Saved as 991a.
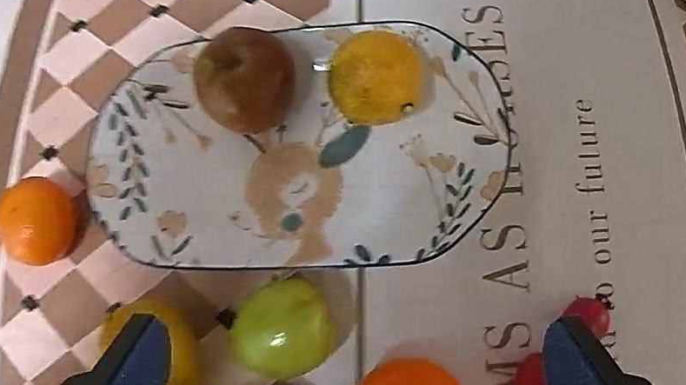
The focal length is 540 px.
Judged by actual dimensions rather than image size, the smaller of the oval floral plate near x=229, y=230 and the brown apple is the brown apple.
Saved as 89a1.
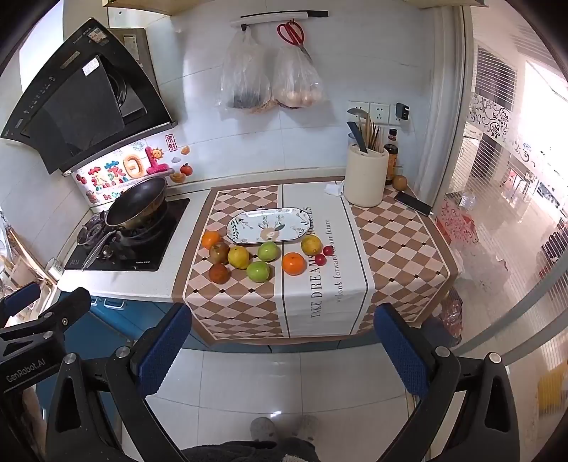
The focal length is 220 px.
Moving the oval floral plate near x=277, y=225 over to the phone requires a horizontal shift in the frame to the right.
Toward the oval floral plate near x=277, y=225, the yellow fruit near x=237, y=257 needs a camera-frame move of 4.2 inches to the right, 3.9 inches up and 5.2 inches forward.
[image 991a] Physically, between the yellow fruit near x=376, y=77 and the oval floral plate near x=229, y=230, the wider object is the oval floral plate.
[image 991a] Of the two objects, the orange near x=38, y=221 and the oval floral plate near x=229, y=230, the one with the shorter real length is the orange.
